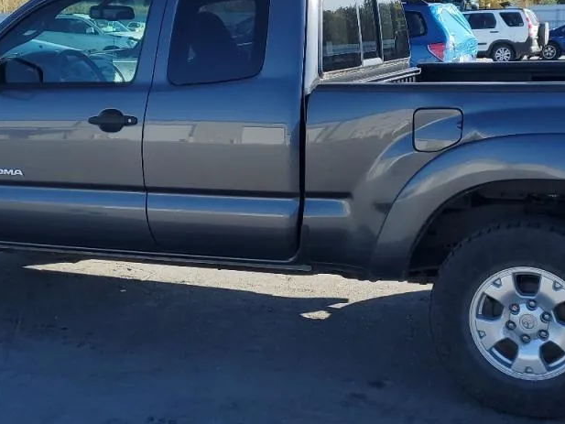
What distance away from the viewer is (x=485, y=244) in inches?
159

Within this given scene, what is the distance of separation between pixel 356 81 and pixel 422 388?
1510mm

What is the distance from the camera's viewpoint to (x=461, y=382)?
4.16m

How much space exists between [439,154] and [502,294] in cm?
68

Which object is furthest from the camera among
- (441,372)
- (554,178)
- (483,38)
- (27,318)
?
(483,38)

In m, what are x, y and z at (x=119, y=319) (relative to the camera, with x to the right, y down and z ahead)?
(-0.96, 0.63, 5.56)

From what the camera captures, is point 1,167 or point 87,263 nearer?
point 1,167

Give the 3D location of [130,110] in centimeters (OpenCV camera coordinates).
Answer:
(-75, -51, 465)

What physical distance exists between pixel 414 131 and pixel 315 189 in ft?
1.85

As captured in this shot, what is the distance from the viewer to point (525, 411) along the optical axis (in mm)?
4049

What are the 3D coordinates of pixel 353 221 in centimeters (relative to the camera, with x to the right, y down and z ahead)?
(33, 4, 429)

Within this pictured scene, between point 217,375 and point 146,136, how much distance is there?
4.06 ft

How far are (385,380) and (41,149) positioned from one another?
2120mm

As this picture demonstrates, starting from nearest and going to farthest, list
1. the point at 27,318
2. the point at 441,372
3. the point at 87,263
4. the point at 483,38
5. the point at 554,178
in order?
the point at 554,178 → the point at 441,372 → the point at 27,318 → the point at 87,263 → the point at 483,38

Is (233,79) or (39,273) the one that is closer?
(233,79)

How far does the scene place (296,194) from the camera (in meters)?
4.39

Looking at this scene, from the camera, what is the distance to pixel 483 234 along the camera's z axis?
4.06 meters

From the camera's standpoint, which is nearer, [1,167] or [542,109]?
[542,109]

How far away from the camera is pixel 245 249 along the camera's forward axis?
14.9ft

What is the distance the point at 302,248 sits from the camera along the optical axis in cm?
445

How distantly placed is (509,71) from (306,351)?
2063 millimetres

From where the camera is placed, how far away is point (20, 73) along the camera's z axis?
502cm

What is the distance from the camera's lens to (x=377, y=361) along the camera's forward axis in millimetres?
4805
